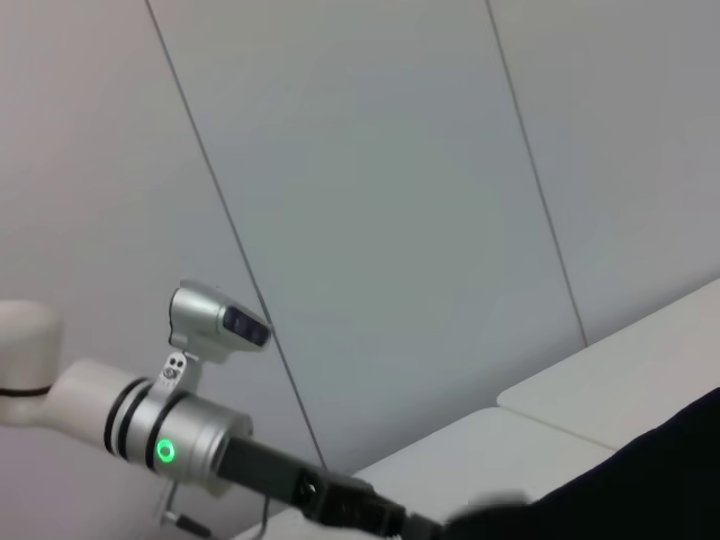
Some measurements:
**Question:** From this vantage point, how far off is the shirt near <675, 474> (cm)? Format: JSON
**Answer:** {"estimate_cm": 56}

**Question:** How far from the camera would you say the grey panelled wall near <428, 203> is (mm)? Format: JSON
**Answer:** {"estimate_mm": 841}

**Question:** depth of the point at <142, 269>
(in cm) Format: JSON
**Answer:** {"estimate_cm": 75}

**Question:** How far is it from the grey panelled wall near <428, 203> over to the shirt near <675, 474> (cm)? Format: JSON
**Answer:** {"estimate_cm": 41}

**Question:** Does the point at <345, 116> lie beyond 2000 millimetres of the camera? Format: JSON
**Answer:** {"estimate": false}

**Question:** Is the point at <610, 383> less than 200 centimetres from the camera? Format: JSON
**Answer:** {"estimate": true}

